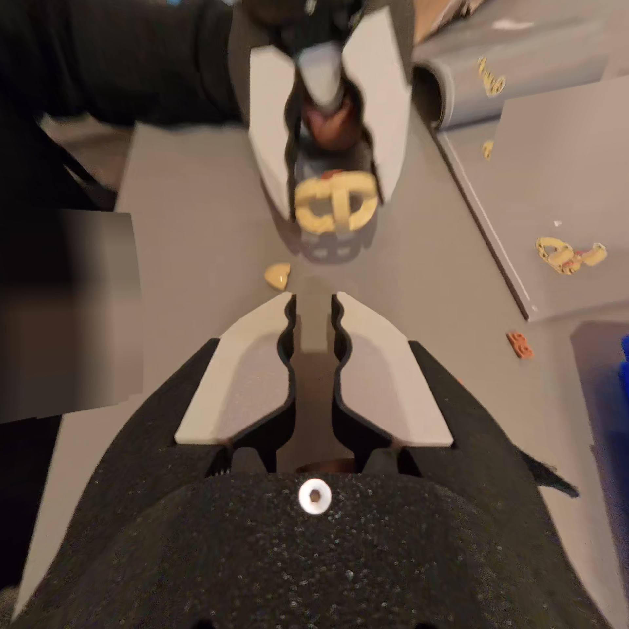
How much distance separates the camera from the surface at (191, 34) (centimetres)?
About 22.7 cm from the camera.
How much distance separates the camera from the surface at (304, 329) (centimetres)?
About 19.1 cm from the camera.
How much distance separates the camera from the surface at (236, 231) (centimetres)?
About 22.9 cm from the camera.
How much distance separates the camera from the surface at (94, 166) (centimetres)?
About 156.1 cm from the camera.
